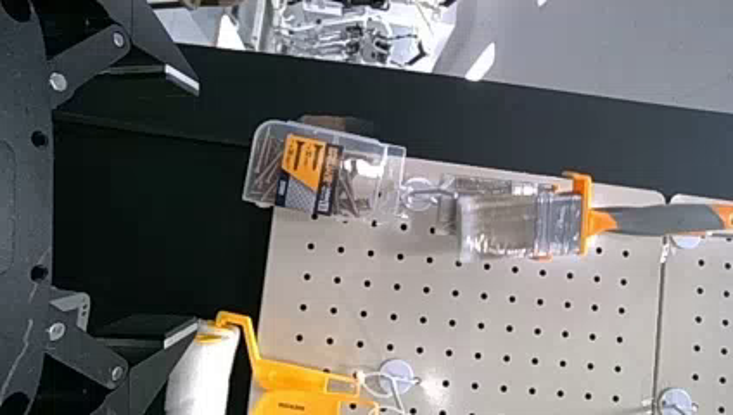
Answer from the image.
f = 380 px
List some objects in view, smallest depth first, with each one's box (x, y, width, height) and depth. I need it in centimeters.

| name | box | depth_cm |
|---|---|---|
| yellow plastic tool | [216, 311, 145, 94] | 32.1 |
| white suction cup hook | [379, 360, 38, 34] | 35.7 |
| white suction cup hook | [401, 176, 54, 35] | 36.6 |
| white pegboard | [259, 209, 403, 206] | 37.3 |
| white pegboard | [657, 237, 76, 176] | 38.1 |
| white suction cup hook | [671, 235, 31, 14] | 38.6 |

